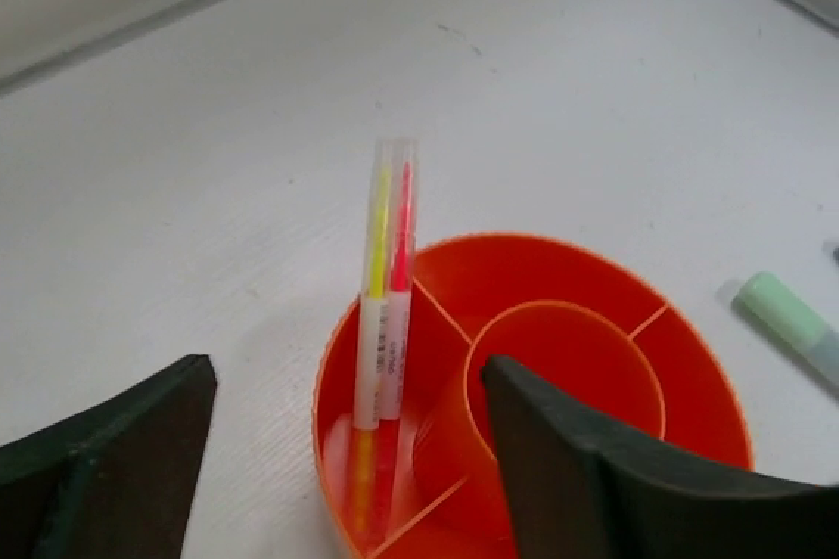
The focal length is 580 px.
Operator: Please find the distance between the green marker at column 766, row 295 and the gripper's fingertips.
Robot: approx. 284 millimetres
